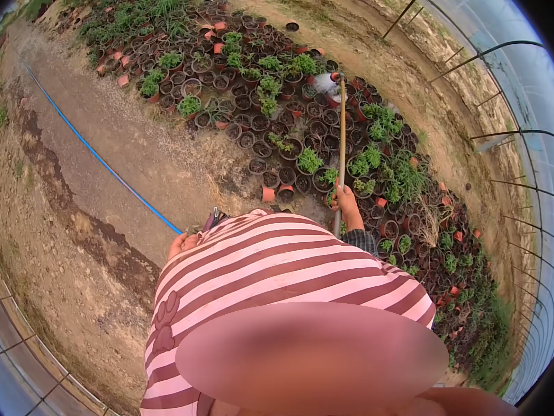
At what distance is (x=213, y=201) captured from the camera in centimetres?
139.6

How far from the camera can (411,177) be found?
4.985 ft

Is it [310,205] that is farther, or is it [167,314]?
[310,205]

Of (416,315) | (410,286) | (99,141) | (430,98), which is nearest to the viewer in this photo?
(416,315)

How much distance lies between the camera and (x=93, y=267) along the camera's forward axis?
4.311ft

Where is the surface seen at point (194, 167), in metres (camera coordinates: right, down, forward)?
(-0.570, -0.285, 1.390)

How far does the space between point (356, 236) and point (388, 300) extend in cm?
35.1

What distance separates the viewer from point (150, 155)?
1.334m

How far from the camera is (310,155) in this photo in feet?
4.309

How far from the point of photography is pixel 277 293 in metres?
0.194

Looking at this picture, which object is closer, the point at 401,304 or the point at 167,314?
the point at 401,304

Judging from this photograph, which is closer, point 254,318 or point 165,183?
point 254,318

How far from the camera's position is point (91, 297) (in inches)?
52.11

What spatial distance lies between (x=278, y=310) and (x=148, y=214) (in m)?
1.495

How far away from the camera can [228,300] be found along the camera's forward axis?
0.194 metres

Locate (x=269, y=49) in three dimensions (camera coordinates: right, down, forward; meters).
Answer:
(-0.032, -1.284, 1.389)

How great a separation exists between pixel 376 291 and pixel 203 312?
18.0 cm

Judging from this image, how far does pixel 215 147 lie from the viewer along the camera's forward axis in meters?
1.428

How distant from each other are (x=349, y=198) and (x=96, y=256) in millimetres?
1947

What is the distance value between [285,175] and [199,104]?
76.7 cm

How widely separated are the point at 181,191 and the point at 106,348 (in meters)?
2.024

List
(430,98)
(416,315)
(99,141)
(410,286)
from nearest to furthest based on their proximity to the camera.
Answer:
(416,315)
(410,286)
(99,141)
(430,98)

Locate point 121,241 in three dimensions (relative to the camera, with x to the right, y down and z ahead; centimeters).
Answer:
(-123.3, 26.2, 135.4)
